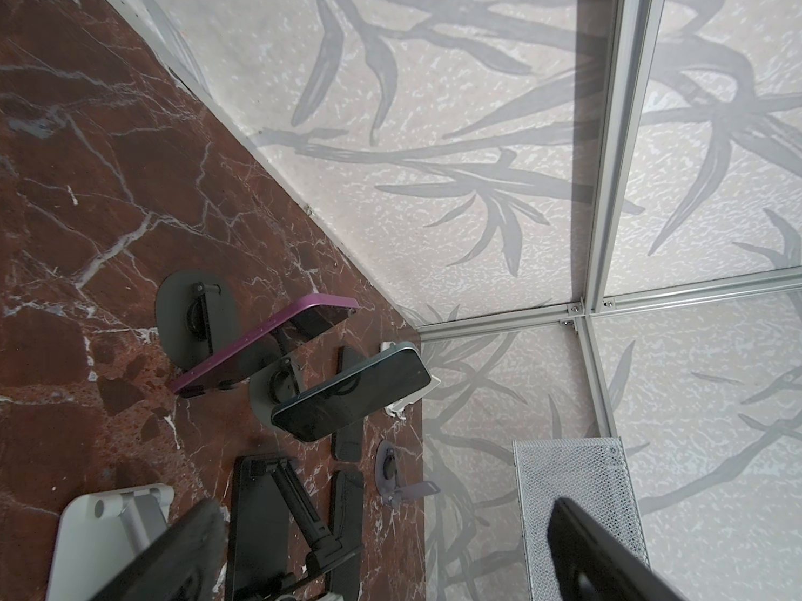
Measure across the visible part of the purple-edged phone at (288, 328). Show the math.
True span ≈ 14.0 cm
Endpoints: (189, 388), (343, 296)
Span in the image = √((343 − 189)² + (388 − 296)²) = 179 px
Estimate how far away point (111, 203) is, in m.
0.263
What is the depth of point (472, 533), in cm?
74.7
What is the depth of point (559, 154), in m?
0.463
